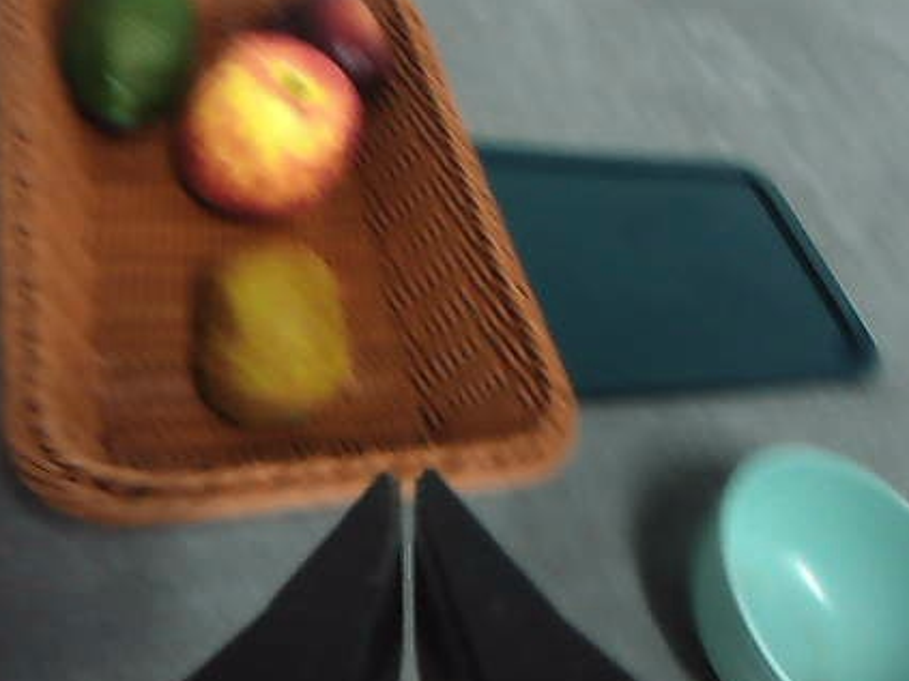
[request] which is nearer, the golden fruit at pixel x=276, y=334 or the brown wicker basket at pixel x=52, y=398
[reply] The brown wicker basket is the nearer one.
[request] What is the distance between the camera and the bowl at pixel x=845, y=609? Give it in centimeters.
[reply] Estimated at 42.3 cm.
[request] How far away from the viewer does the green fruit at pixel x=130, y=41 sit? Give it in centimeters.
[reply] I'd say 39.8 cm.
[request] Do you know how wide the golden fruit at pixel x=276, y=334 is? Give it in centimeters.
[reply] Maybe 5.3 cm.
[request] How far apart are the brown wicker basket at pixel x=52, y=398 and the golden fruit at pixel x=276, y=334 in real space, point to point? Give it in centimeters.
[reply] 8.0 cm
